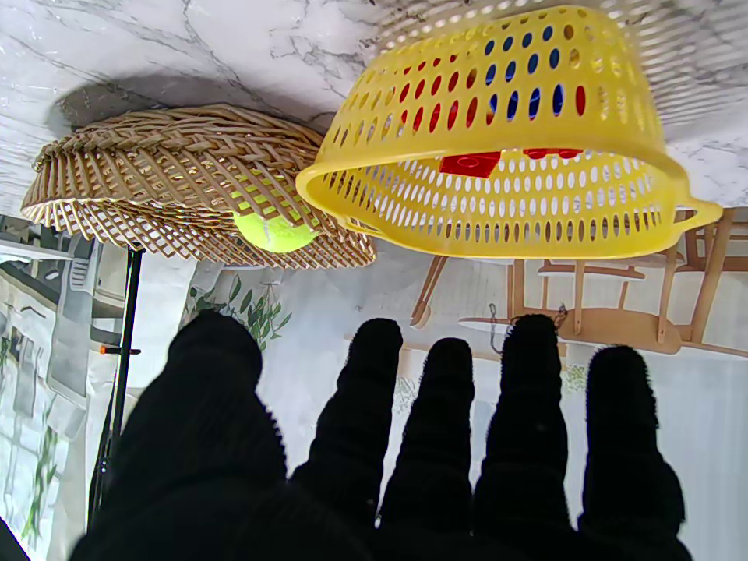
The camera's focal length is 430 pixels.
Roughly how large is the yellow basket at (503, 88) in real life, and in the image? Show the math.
Real size ~ 15.0 cm
Edge pixels: (311, 202), (656, 116)
Size in pixels = sqrt((656 - 311)**2 + (202 - 116)**2) = 356 px
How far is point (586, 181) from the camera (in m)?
0.26
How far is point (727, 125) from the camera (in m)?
0.23
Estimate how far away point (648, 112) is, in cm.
13.9
